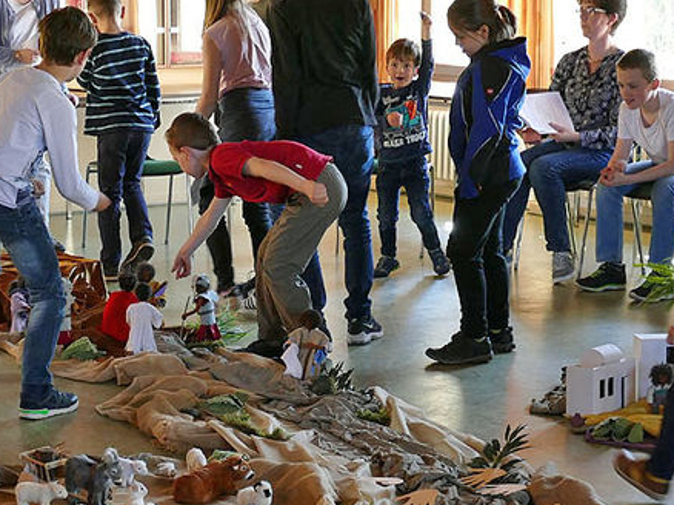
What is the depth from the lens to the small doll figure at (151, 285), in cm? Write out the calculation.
Opposite edges: (150, 262), (154, 305)
True span across the line of sight ≈ 17.2 cm
Span in the image = √((154 - 150)² + (305 - 262)²) = 43 px
Focal length ≈ 1520 px
Depth = focal length · true span / span in the image = 1520 · 17.2 / 43 = 608.0 cm
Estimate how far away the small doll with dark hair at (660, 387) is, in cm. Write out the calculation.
Opposite edges: (668, 363), (652, 409)
True span across the line of sight ≈ 16.4 cm
Span in the image = √((668 - 652)² + (409 - 363)²) = 49 px
Depth = focal length · true span / span in the image = 1520 · 16.4 / 49 = 508.7 cm
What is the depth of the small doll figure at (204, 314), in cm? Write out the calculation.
Opposite edges: (199, 274), (204, 345)
True span across the line of sight ≈ 29.1 cm
Span in the image = √((204 - 199)² + (345 - 274)²) = 71 px
Depth = focal length · true span / span in the image = 1520 · 29.1 / 71 = 623.0 cm
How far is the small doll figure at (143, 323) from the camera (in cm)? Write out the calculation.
Opposite edges: (146, 282), (143, 354)
True span across the line of sight ≈ 28.2 cm
Span in the image = √((146 - 143)² + (354 - 282)²) = 72 px
Depth = focal length · true span / span in the image = 1520 · 28.2 / 72 = 595.3 cm
